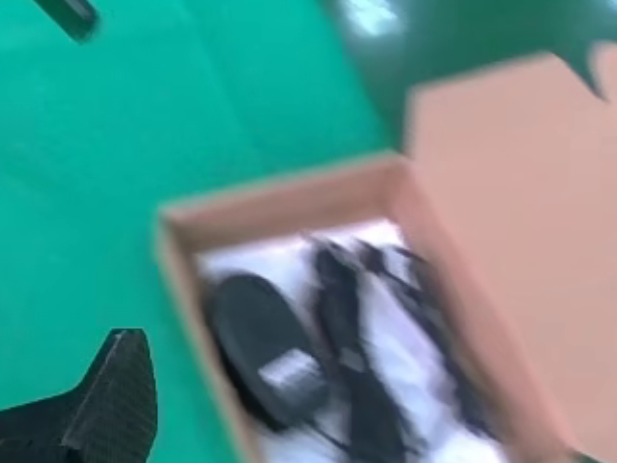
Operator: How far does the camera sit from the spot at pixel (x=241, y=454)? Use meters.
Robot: 0.500 meters
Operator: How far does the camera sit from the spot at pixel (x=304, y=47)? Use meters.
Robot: 0.705 meters
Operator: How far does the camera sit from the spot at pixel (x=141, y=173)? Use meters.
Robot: 0.600 meters
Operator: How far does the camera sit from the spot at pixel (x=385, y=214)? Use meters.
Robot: 0.607 meters
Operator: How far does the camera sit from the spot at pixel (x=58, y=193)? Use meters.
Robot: 0.578 meters
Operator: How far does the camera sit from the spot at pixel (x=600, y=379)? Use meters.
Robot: 0.506 meters
